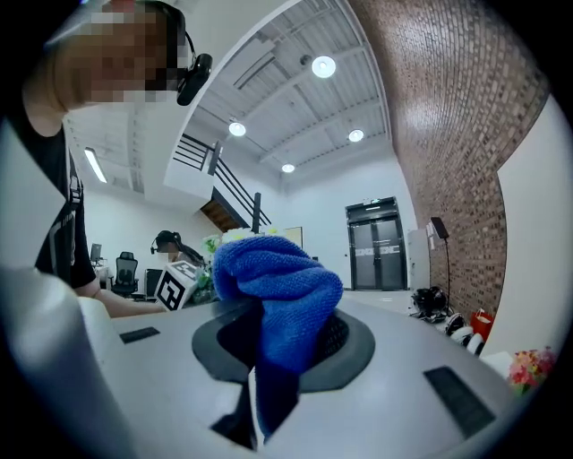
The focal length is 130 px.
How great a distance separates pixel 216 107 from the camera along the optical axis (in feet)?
11.188

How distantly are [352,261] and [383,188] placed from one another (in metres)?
2.878

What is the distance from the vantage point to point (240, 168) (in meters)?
5.108

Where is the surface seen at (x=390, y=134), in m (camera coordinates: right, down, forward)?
(3.684, -3.259, 3.539)

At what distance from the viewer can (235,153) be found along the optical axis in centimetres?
498.4

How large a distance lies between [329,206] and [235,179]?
12.136 feet

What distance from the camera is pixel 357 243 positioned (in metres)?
4.595

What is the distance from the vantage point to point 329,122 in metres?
3.893

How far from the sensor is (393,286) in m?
3.569

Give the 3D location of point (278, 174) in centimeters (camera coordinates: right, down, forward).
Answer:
(-43.6, -275.0, 695.5)

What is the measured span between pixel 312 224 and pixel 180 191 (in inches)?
186.96

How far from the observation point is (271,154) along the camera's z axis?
5.507 meters

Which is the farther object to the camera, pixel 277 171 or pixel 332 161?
pixel 277 171

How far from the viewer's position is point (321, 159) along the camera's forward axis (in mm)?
5884

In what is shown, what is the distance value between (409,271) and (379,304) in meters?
1.814

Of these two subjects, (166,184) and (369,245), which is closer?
(166,184)

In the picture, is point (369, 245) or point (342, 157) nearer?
point (369, 245)
